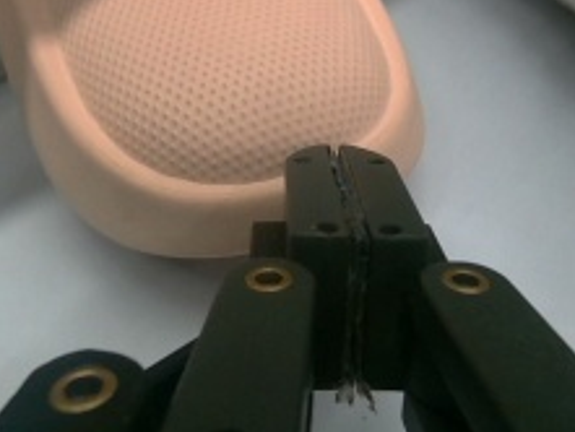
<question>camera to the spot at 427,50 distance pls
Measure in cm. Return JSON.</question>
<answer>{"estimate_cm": 17.3}</answer>
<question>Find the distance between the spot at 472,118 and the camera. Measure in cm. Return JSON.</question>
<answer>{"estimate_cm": 15.9}</answer>
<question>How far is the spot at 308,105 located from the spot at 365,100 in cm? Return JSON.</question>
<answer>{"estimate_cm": 1.4}</answer>
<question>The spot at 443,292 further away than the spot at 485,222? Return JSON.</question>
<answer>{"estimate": false}</answer>
